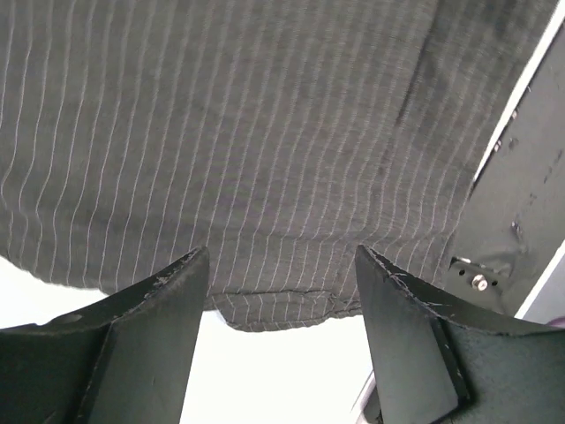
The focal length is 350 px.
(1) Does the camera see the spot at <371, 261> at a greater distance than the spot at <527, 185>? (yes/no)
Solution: no
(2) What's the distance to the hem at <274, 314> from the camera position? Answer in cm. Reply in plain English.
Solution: Approximately 30.7 centimeters.
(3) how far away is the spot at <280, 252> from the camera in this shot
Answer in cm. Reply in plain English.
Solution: Its depth is about 28.9 centimeters.
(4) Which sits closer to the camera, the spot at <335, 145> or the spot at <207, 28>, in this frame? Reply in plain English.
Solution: The spot at <207, 28>, I think.
